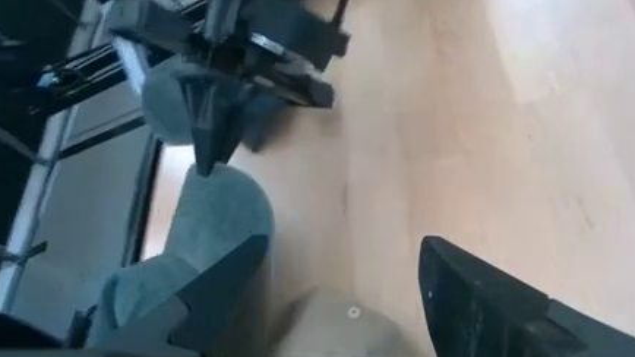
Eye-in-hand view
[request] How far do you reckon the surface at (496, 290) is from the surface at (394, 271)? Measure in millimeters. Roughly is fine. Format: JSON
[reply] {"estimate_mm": 274}
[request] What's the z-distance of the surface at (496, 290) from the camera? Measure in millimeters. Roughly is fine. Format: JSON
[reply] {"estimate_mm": 80}
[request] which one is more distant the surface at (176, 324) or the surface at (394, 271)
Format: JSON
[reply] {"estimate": "surface at (394, 271)"}
